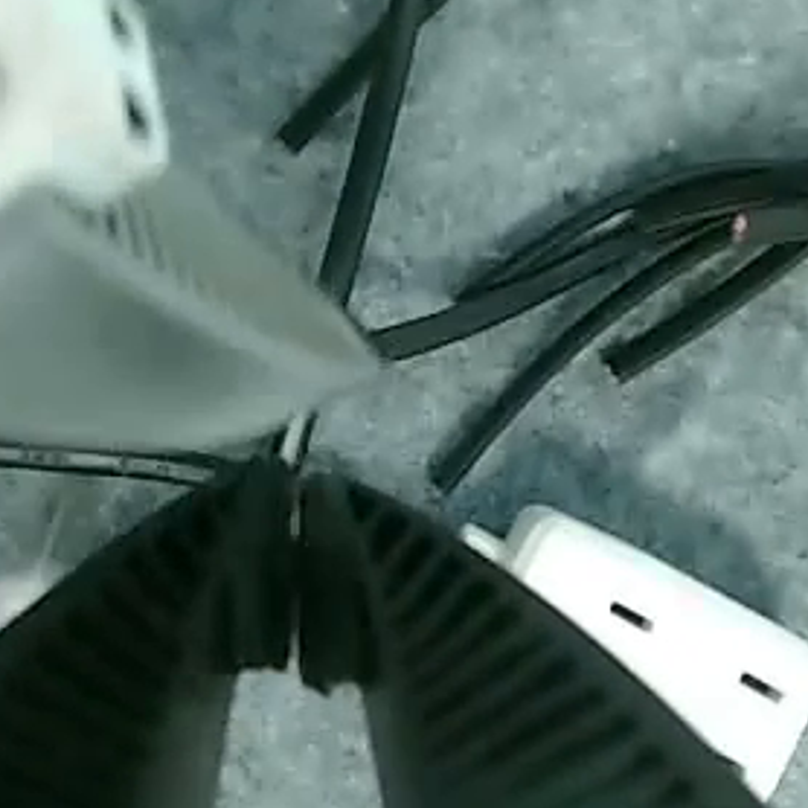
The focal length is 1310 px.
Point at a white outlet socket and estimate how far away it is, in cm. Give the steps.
Pixel: (655, 637)
Edges: (538, 506), (801, 734)
Span in the image = sqrt((801 - 538)**2 + (734 - 506)**2) = 348 px
Physical span ~ 4.9 cm
Distance = focal length * physical span / span in the image = 1310 * 4.9 / 348 = 18.4 cm
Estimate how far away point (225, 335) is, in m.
0.101
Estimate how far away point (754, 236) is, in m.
0.192
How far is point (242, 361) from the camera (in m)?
0.105
